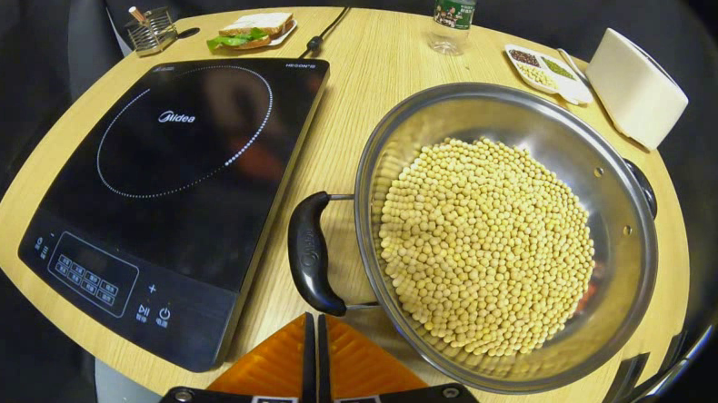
Prompt: What's the z-distance of the bench @ column 356, row 87 from the camera?
Options: 0.168 meters | 0.344 meters
Response: 0.344 meters

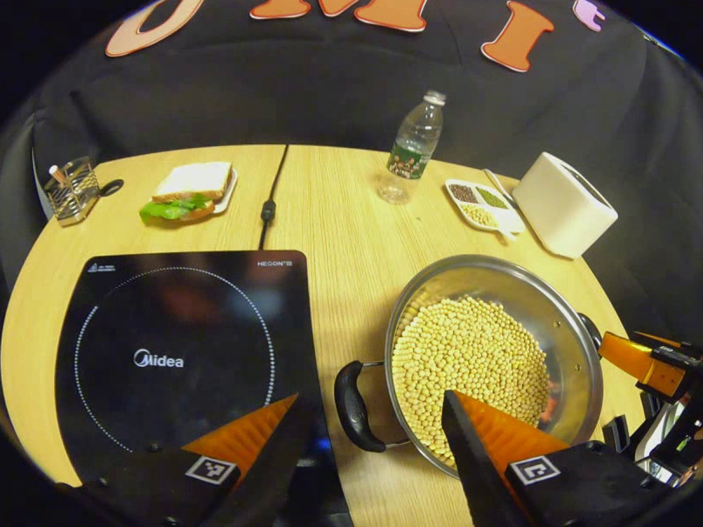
Prompt: What's the z-distance of the wooden table @ column 356, row 217 from the camera?
Options: 0.203 meters | 1.946 meters | 0.431 meters | 0.916 meters
Response: 0.431 meters

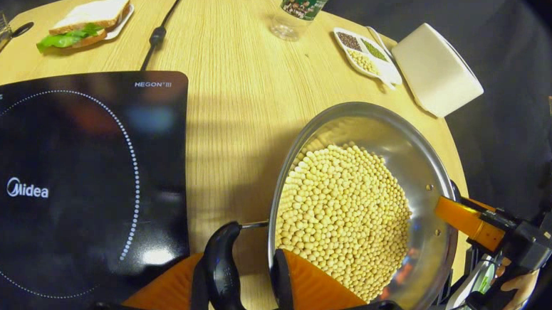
Prompt: What's the z-distance of the induction cooktop @ column 71, row 185 from the camera?
Options: 0.118 meters | 0.351 meters | 0.068 meters | 0.203 meters
Response: 0.118 meters

